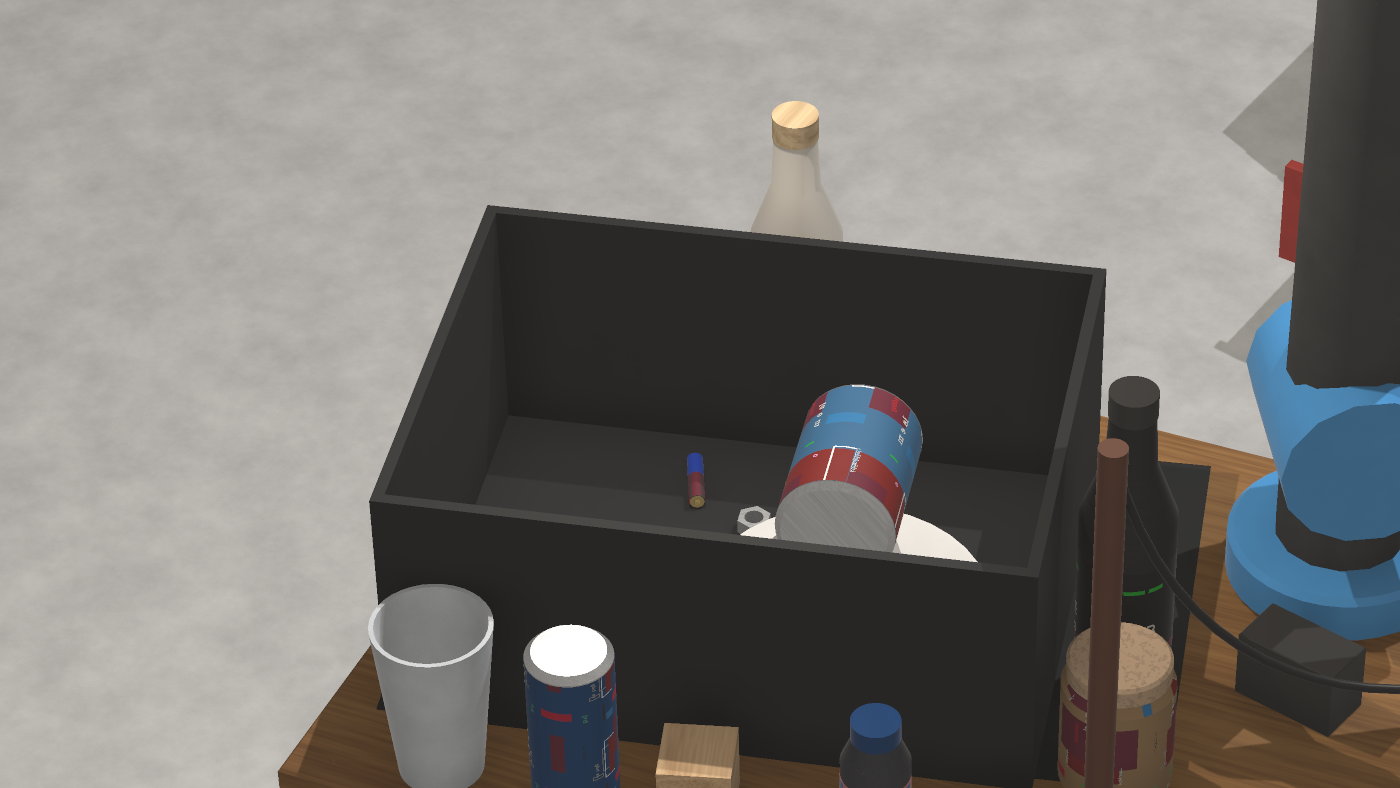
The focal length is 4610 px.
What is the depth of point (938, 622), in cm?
270.2
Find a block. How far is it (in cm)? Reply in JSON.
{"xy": [1304, 653], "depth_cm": 279.1}
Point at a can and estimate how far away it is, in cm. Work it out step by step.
Location: (851, 470)
Opposite edges: (795, 454), (910, 486)
Apparent span = sqrt((910 - 795)**2 + (486 - 454)**2) = 119 px
Real span ~ 7.2 cm
Depth = focal length * real span / apparent span = 4610 * 7.2 / 119 = 278.9 cm
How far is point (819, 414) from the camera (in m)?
2.83
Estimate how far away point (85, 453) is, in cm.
423.7
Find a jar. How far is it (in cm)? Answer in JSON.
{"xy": [1135, 711], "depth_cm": 270.4}
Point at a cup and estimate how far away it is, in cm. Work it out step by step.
Location: (435, 681)
Opposite edges: (380, 685), (489, 685)
Apparent span = 489 - 380 = 109 px
Real span ~ 6.5 cm
Depth = focal length * real span / apparent span = 4610 * 6.5 / 109 = 274.9 cm
